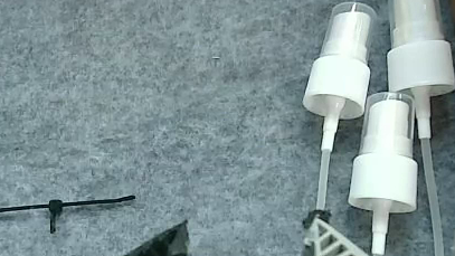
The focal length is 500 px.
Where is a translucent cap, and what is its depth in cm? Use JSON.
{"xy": [352, 19], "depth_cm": 19.2}
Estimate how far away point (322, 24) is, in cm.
20.9
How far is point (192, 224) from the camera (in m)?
0.200
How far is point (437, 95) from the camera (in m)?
0.195
